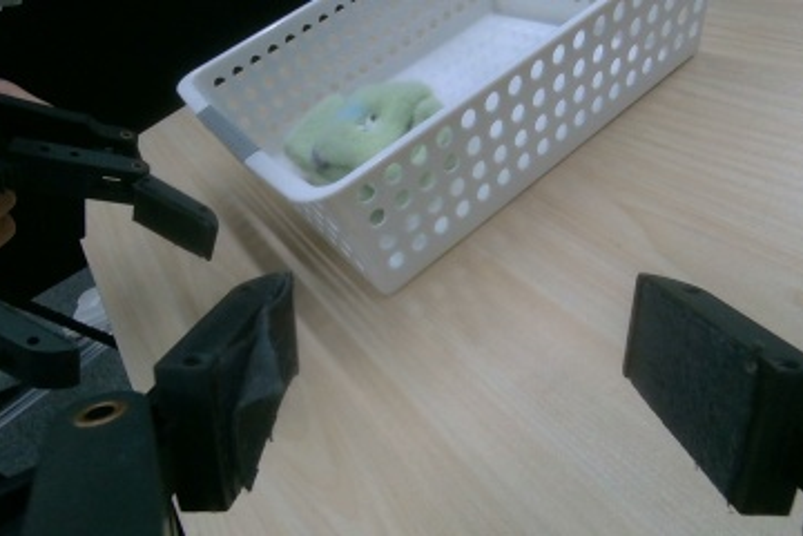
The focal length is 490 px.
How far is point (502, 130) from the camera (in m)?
0.237
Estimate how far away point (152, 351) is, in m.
0.287
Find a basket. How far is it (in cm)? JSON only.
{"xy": [534, 65], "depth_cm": 22.7}
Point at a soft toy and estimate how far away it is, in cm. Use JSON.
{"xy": [353, 123], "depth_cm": 28.0}
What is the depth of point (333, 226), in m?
0.223
